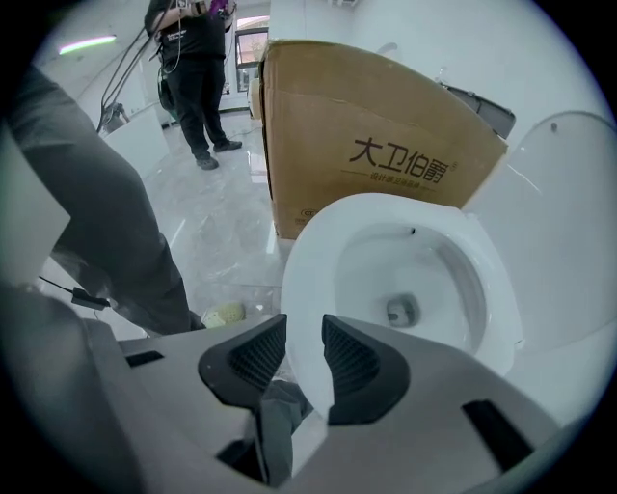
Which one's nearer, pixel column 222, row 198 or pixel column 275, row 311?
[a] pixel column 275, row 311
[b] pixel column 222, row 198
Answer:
[a] pixel column 275, row 311
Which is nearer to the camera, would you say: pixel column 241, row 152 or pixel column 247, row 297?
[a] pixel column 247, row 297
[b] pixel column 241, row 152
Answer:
[a] pixel column 247, row 297
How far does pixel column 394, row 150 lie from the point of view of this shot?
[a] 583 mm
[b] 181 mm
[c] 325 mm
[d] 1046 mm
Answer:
[c] 325 mm
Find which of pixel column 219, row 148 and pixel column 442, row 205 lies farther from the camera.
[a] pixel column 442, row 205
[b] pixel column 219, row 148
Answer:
[b] pixel column 219, row 148
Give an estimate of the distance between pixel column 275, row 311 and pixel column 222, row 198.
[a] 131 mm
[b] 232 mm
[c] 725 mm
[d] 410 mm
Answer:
[c] 725 mm
